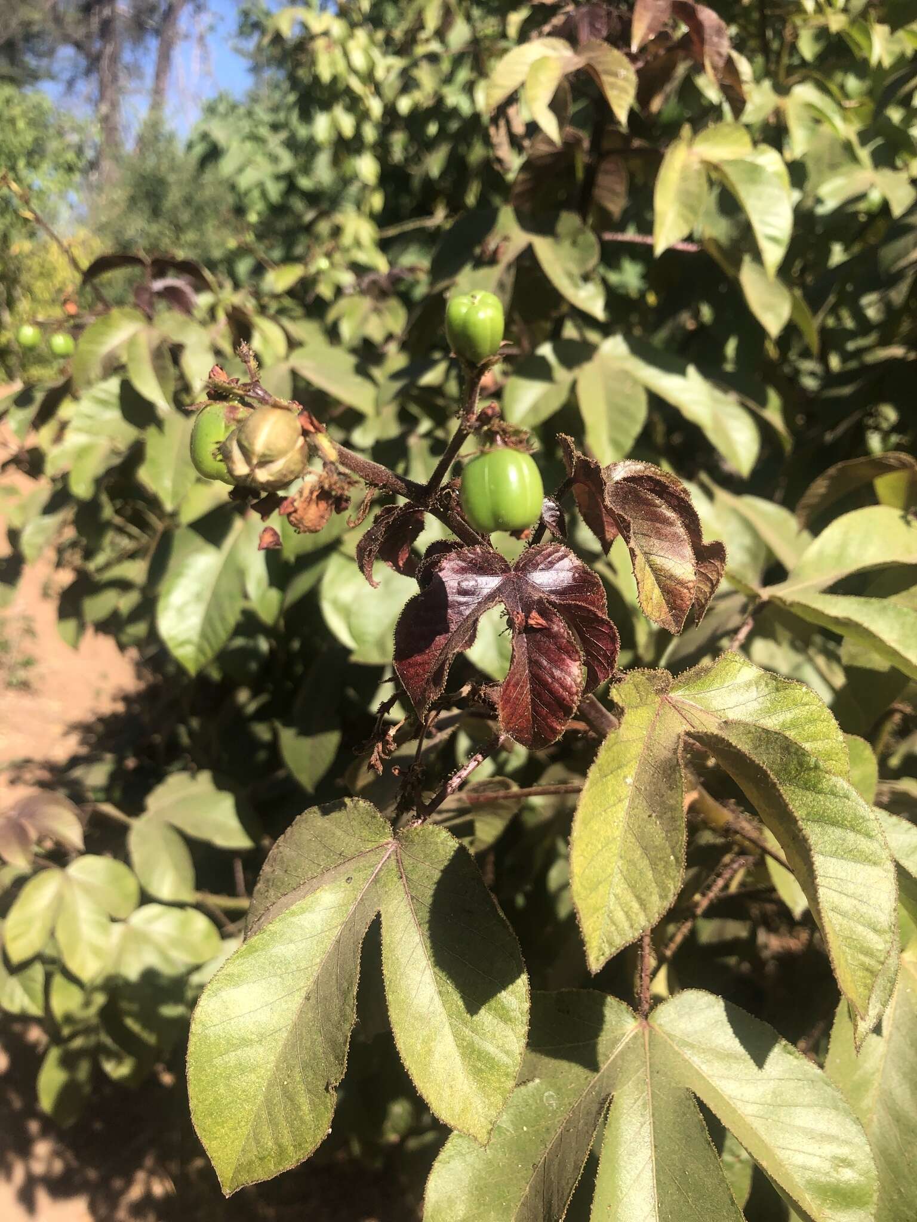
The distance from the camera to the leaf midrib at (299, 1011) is 6.5 inches.
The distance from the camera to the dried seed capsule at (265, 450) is 5.5 inches.
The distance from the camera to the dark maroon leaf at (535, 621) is 6.1 inches.
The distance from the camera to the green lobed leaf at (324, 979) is 6.6 inches.
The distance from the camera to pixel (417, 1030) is 6.3 inches.
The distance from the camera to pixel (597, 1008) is 7.6 inches.
